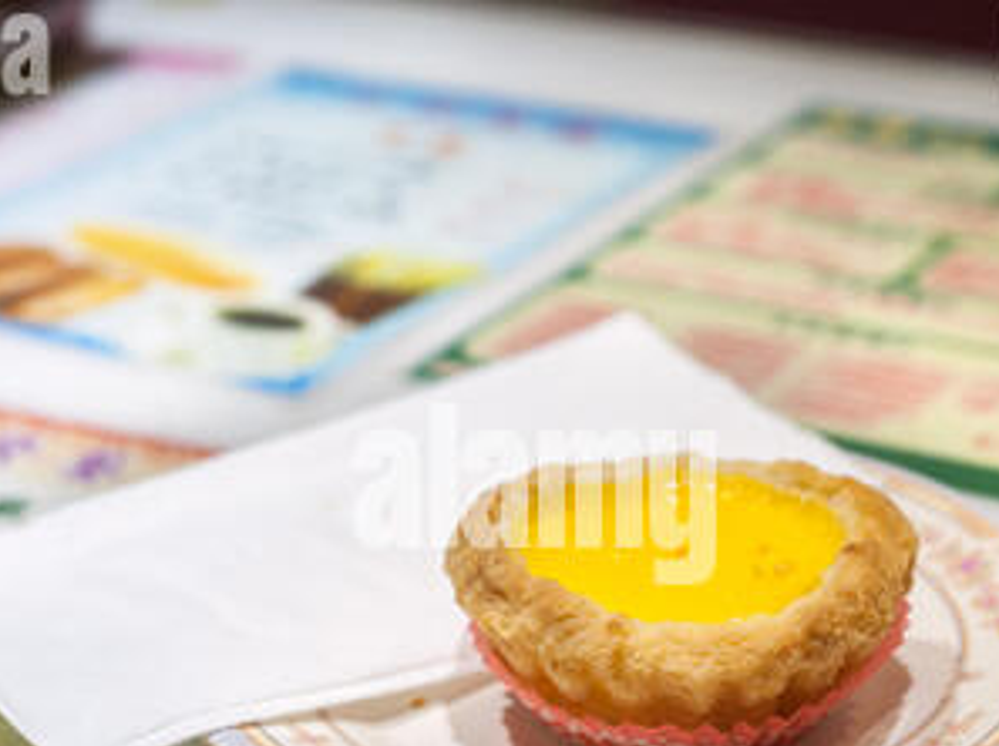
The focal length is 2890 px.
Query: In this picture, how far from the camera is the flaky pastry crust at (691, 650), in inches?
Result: It's about 17.9 in away.
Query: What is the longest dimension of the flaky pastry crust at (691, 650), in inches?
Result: I'd say 2.6 in.
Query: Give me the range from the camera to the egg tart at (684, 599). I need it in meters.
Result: About 0.469 m.
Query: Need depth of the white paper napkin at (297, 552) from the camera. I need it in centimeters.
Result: Maybe 52.8 cm.
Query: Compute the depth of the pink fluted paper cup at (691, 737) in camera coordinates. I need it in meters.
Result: Approximately 0.461 m.
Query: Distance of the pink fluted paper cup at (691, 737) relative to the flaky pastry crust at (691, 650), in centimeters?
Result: Roughly 1.6 cm.
